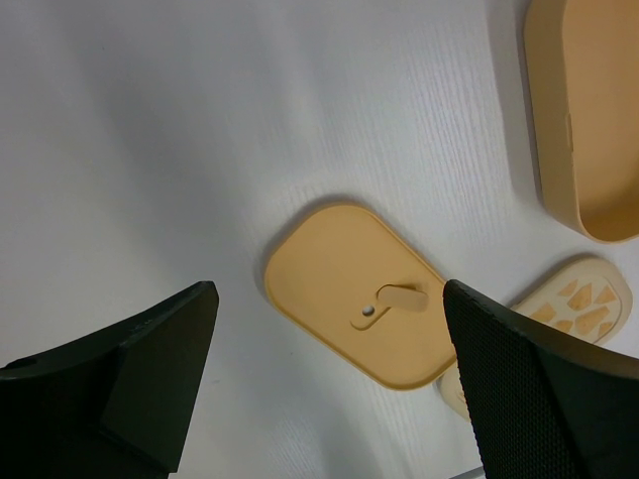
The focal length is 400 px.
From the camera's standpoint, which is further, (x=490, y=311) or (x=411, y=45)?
(x=411, y=45)

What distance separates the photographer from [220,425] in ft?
1.10

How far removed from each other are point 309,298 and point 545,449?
227mm

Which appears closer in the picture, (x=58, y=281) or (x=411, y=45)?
(x=411, y=45)

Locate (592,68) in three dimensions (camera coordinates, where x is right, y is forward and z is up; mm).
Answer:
(188, 267, 118)

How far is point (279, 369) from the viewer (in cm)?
32.3

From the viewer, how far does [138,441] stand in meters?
0.09

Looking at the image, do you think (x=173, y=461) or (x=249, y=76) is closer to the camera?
(x=173, y=461)

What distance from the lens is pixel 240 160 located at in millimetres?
256

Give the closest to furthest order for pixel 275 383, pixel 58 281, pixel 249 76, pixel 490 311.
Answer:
pixel 490 311
pixel 249 76
pixel 58 281
pixel 275 383

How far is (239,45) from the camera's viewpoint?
23.1cm

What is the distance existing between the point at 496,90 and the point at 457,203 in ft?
0.27

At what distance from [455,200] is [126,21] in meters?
0.24

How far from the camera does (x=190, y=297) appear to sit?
0.12 meters

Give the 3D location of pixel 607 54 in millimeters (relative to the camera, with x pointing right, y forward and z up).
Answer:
(197, 264, 126)

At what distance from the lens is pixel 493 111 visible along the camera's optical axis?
26.8cm

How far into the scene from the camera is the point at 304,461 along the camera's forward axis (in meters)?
0.37

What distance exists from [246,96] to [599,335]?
36.7 cm

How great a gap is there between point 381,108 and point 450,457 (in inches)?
13.91

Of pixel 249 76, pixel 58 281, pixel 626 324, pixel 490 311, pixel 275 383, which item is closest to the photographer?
pixel 490 311

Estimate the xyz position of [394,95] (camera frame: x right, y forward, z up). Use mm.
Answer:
(49, 254, 94)

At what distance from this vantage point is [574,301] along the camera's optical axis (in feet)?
1.10
